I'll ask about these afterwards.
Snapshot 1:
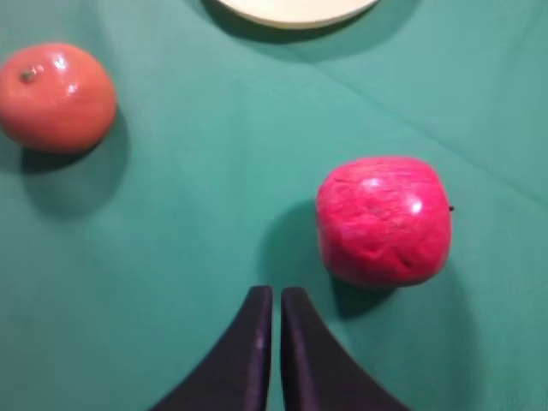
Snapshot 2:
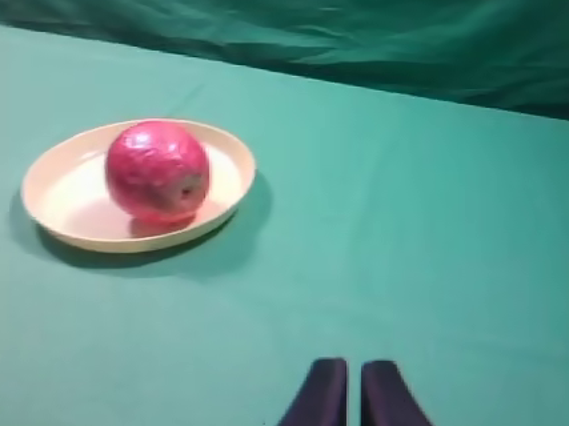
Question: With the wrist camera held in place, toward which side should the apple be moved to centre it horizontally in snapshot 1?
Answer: left

